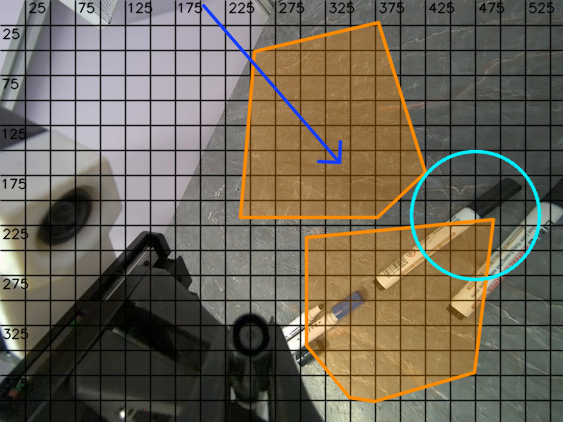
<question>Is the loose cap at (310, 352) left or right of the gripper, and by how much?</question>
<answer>74 mm right.</answer>
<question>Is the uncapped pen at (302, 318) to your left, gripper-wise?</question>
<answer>No.</answer>
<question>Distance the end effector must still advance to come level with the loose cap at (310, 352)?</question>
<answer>About 107 mm.</answer>
